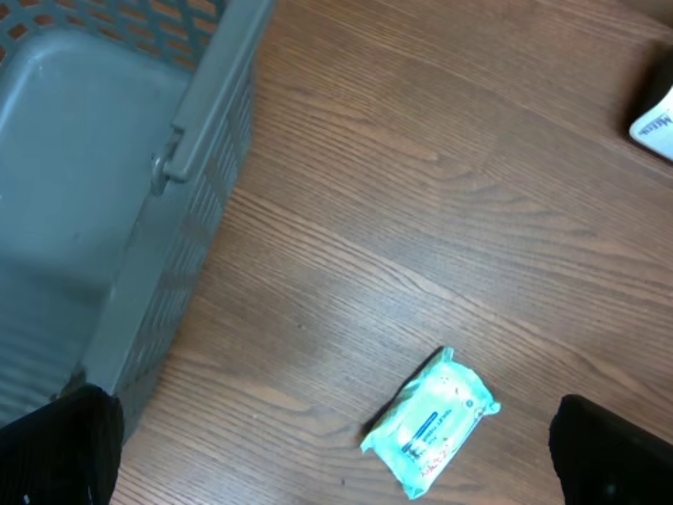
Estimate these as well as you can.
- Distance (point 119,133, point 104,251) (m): 0.116
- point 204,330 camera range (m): 0.437
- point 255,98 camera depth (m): 0.464
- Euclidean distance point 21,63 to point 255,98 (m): 0.226
